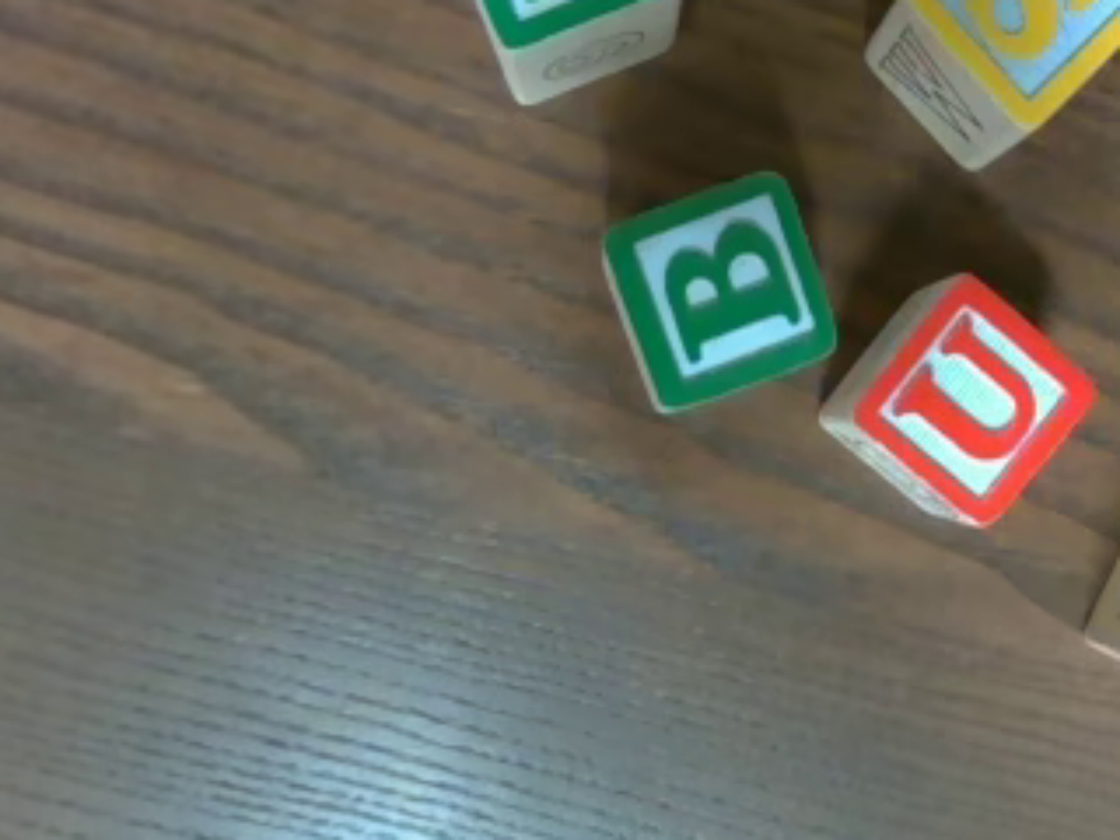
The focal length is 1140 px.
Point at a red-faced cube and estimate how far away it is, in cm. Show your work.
Pixel: (957, 407)
Opposite edges: (882, 338), (1038, 467)
Apparent size = √((1038 - 882)² + (467 - 338)²) = 202 px
True size ≈ 3.3 cm
Distance from the camera = focal length × true size / apparent size = 1140 × 3.3 / 202 = 18.6 cm
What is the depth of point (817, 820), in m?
0.222
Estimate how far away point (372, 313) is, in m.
0.204
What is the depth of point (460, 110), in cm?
20.0
